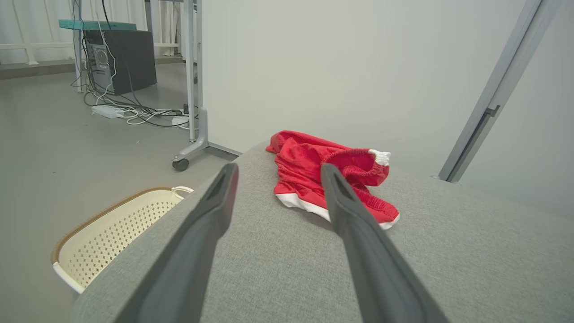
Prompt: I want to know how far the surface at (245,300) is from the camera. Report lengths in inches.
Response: 8.0 in

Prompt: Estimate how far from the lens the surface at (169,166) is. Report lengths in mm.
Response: 1028 mm

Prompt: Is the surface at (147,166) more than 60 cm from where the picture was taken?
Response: Yes

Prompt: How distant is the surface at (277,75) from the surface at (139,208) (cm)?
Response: 62.9 cm

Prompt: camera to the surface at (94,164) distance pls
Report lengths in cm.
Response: 98.1 cm

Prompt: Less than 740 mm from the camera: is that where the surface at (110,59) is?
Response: No

